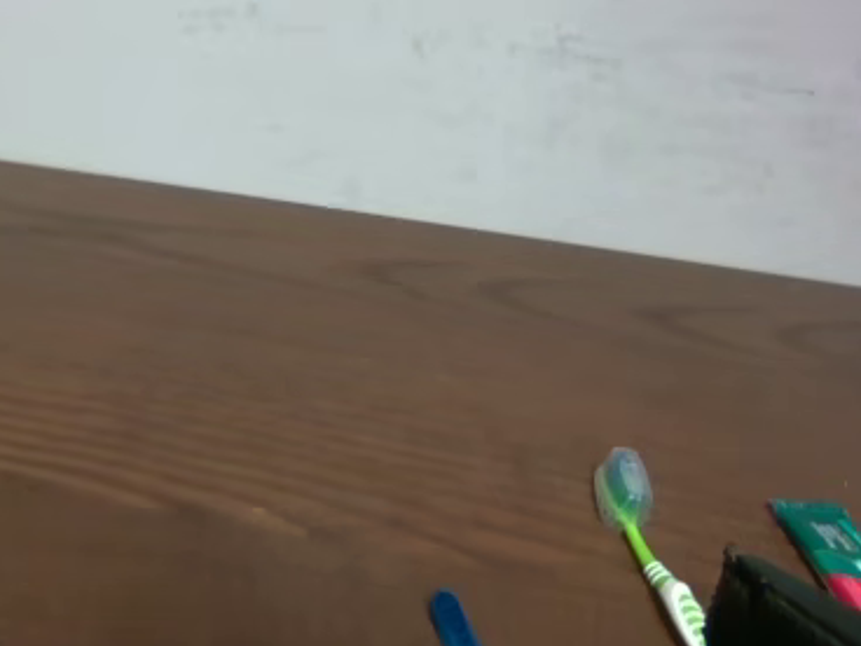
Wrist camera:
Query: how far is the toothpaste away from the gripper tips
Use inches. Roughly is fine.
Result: Roughly 13in.
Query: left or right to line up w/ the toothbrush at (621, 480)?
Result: Right.
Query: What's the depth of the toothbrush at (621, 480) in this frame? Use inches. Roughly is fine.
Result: Roughly 13in.
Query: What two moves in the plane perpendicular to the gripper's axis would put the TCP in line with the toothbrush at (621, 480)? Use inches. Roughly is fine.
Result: Right: 5in, down: 5in.
